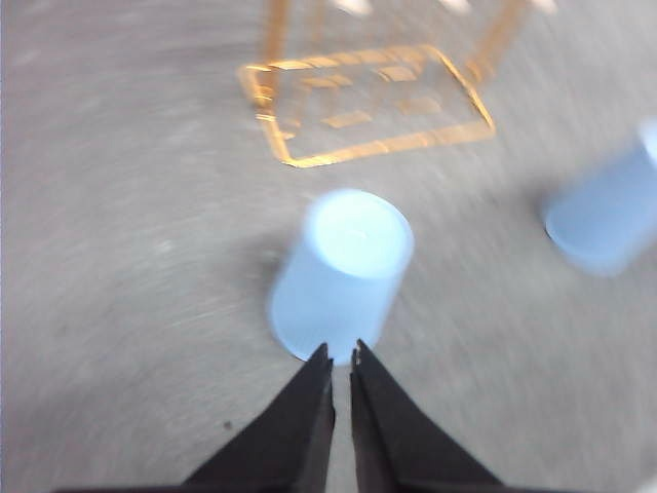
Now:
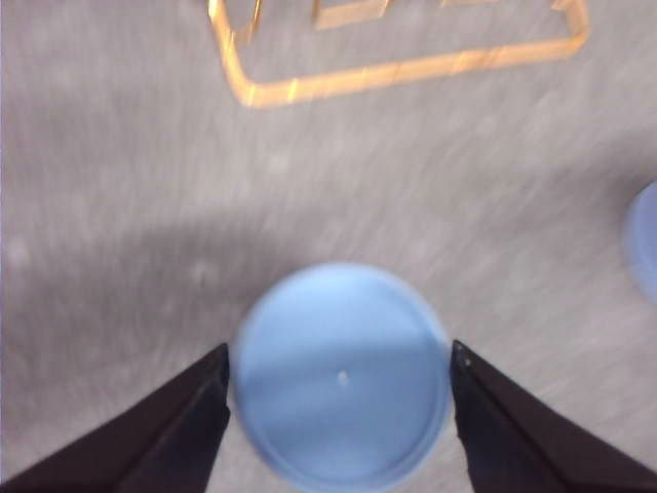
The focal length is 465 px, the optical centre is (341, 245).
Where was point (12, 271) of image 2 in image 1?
[165, 257]
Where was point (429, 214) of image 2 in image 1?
[411, 222]
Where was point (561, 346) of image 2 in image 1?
[513, 297]
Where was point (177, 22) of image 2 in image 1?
[249, 130]
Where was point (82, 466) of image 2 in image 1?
on the gripper
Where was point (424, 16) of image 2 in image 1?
[391, 121]
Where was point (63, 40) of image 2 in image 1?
[187, 142]
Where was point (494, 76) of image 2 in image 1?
[439, 148]
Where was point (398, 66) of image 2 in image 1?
[379, 146]
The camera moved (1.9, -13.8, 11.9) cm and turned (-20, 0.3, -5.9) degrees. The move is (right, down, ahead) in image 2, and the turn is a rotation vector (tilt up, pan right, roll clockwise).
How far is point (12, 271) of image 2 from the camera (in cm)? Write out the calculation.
Match in image 1: (165, 257)
Lens distortion: small
Corrected for the turn = (165, 257) rotated by (20, -0.3, 5.9) degrees = (160, 69)
Parallax in y = 69 - 271 = -202 px
Pixels from centre = 69 - 245 = -176 px
Depth = (focal length * move down - pixels from centre * move ahead) / parallax = (465 * (-13.8) - (-176) * 11.9) / (-202) = (-6417 - (-2094.4)) / (-202) = -4322.6 / (-202) = 21.4 cm
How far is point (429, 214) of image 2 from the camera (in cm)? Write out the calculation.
Match in image 1: (411, 222)
Lens distortion: small
Corrected for the turn = (411, 222) rotated by (20, -0.3, 5.9) degrees = (425, 58)
Parallax in y = 58 - 214 = -156 px
Pixels from centre = 58 - 245 = -187 px
Depth = (focal length * move down - pixels from centre * move ahead) / parallax = (465 * (-13.8) - (-187) * 11.9) / (-156) = (-6417 - (-2225.3)) / (-156) = -4191.7 / (-156) = 26.9 cm
